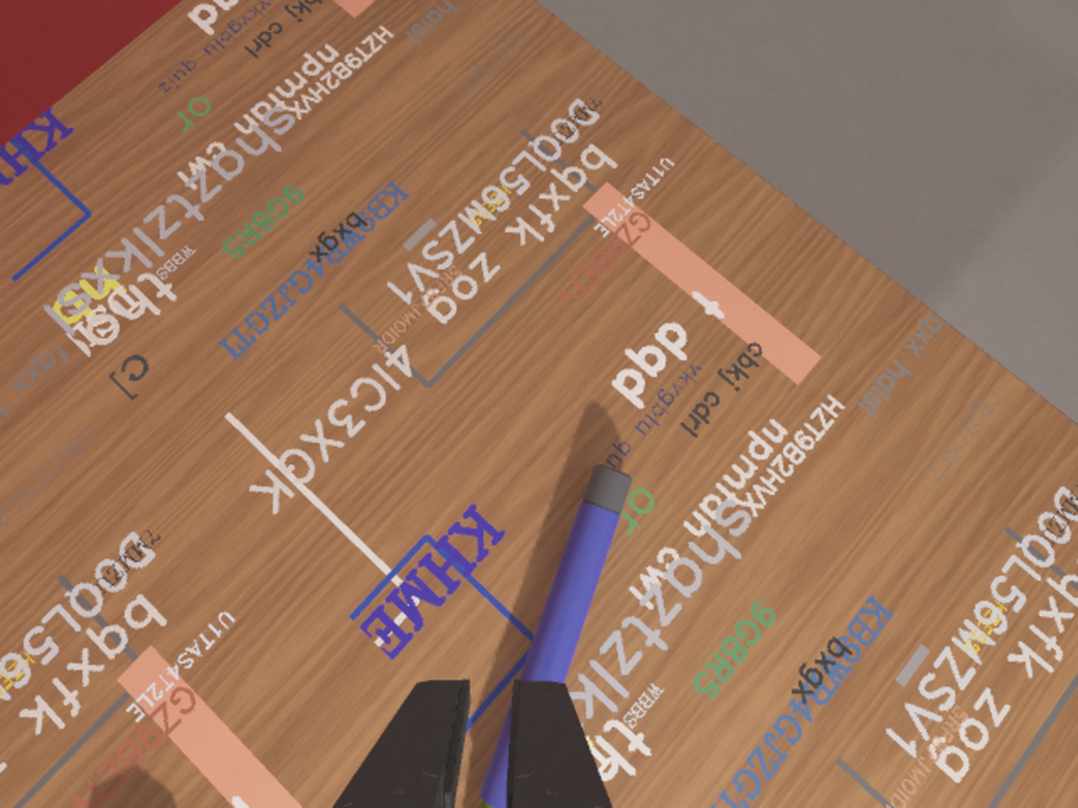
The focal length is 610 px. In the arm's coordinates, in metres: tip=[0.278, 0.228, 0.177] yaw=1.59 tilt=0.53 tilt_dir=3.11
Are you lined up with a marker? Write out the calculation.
Marker: pixel (565, 605)
Going straight down, the gripper lands at: (510, 610)
Offset right in the picture ~ 0.019 m
Offset up in the picture ~ 0.004 m
Picture right, in the arm's axes = (cos(yaw), sin(yaw)) = (cos(1.59), sin(1.59)) = (-0.019, 1.000)
Picture up, in the arm's axes = (-sin(yaw), cos(yaw)) = (-1.000, -0.019)
Move = offset right * picture right + offset up * picture up = 0.019 * (-0.019, 1.000) + 0.004 * (-1.000, -0.019) = (-0.004, 0.019) m
New position = tip + move = (0.278, 0.228) + (-0.004, 0.019) = (0.274, 0.247) m
Distance to move = sqrt((-0.004)**2 + 0.019**2) = 0.019 m
Lined up (within 0.02 m)? 0.019 < 0.02, so yes
